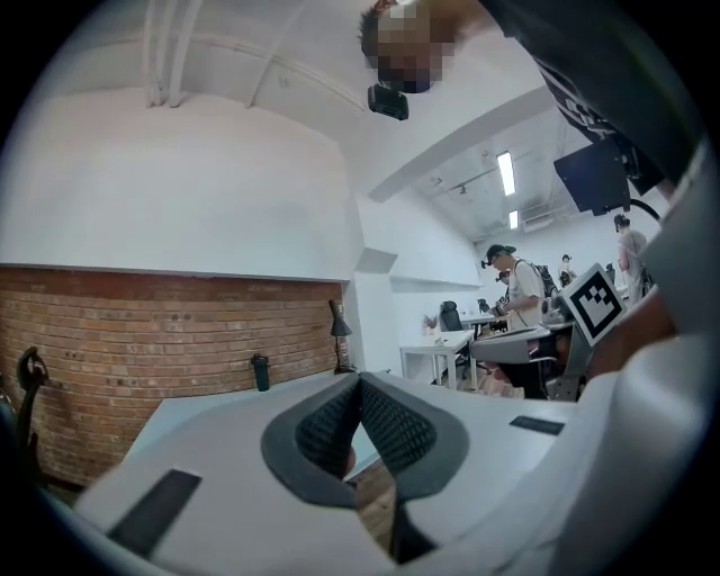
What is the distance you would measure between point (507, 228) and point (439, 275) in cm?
397.3

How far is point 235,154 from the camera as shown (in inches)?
33.53

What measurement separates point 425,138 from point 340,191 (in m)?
0.85

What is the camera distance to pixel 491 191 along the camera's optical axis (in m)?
2.66

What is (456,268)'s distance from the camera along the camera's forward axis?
10.433 ft

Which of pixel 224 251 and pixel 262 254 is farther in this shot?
pixel 262 254

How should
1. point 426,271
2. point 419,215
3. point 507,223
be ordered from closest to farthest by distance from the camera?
point 426,271 → point 419,215 → point 507,223

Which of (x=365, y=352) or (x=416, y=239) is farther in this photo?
(x=416, y=239)

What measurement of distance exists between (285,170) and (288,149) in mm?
292

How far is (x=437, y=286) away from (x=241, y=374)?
284.7cm

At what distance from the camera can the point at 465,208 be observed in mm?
3262

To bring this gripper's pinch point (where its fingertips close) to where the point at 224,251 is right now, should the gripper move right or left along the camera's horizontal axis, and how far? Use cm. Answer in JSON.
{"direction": "left", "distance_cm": 72.2}

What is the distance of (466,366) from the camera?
2.49 m

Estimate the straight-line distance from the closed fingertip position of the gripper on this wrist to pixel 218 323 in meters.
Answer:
1.03

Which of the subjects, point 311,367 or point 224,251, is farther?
point 311,367

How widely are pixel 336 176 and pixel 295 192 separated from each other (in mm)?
586

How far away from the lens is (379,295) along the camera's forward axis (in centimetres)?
138.4

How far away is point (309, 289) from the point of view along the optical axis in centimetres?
119.5

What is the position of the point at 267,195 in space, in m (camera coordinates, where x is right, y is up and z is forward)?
(-0.617, 0.586, 0.975)

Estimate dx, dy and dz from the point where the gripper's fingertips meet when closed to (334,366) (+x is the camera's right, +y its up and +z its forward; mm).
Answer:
(-195, -570, 1068)

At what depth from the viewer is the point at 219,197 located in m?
0.76

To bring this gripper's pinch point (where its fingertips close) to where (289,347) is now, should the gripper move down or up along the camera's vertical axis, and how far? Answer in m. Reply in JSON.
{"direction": "down", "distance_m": 0.360}

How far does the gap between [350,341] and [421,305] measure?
4.348 ft

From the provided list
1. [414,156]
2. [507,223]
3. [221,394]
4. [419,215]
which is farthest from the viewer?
[507,223]

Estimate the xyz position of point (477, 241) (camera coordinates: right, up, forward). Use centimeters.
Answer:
(387.0, 136.6, 483.5)

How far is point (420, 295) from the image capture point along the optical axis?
7.444 ft

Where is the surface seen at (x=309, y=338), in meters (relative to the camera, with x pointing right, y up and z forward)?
(-0.344, -0.383, 1.111)
